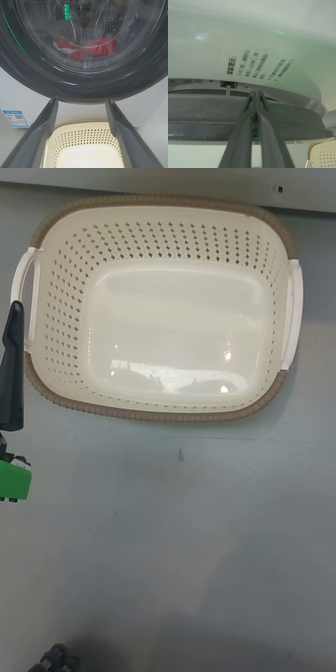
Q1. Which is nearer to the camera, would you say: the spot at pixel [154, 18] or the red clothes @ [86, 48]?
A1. The spot at pixel [154, 18].

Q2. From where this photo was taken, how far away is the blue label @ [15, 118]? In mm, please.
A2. 419 millimetres.

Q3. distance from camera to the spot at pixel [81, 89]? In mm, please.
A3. 296 millimetres.

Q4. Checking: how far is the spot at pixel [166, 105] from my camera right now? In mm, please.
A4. 657 millimetres.

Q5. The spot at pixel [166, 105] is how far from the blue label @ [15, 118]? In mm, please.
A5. 746 millimetres.

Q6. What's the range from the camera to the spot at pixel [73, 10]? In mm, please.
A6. 271 millimetres.

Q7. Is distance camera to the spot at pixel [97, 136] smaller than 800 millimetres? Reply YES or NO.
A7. YES.

